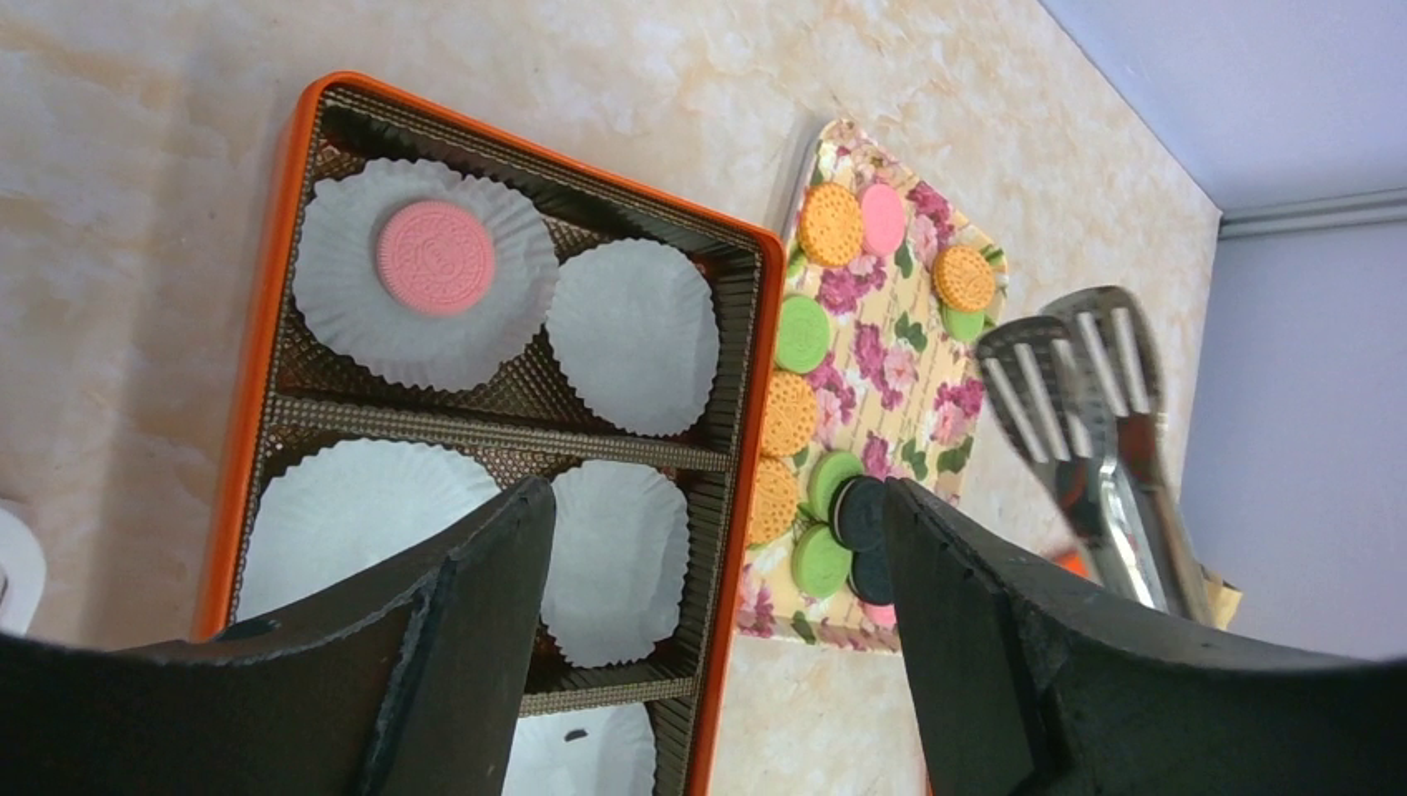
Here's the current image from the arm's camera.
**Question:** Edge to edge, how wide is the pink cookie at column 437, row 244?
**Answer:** ~1.7 in

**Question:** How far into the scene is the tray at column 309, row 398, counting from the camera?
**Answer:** ~9.0 in

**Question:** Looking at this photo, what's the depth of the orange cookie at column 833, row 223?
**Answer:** ~16.3 in

